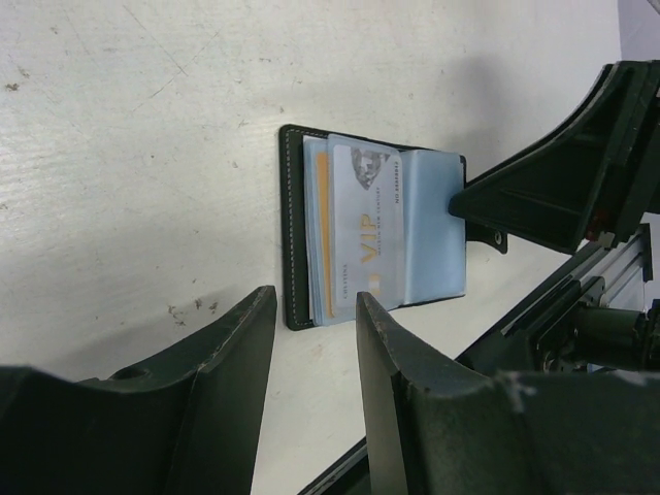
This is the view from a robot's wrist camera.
Input: Camera-wise, the spot at <418, 202> or the spot at <389, 456>, which is closer?
Output: The spot at <389, 456>.
Input: Who is nearer to the camera, the spot at <33, 440> or the spot at <91, 259>?
Output: The spot at <33, 440>.
Input: Please report the distance between the lens and the spot at <357, 182>. I need it in centimetres.
Output: Approximately 22.0 cm.
Input: Where along the depth axis is the spot at <172, 463>, counting from the camera? I need it in centimetres.
Output: Approximately 6.2 cm.
Input: Does the spot at <171, 173> fall at a range of less than 30 cm from the camera?
Output: Yes.
